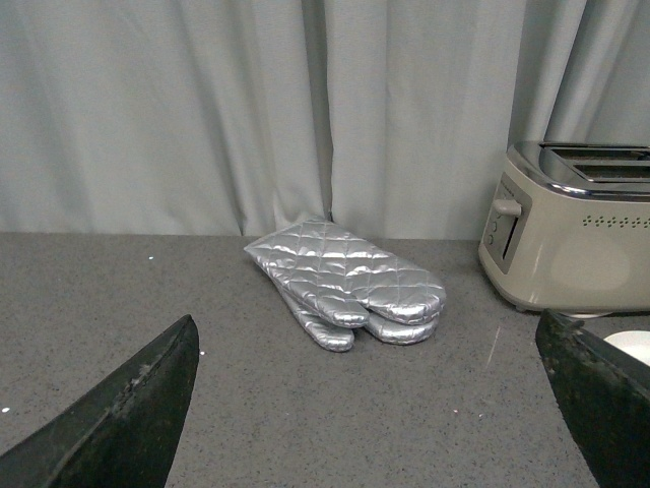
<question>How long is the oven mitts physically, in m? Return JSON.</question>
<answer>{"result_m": 0.282}</answer>
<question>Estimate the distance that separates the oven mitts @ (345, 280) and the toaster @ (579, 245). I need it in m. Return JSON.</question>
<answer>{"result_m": 0.281}</answer>
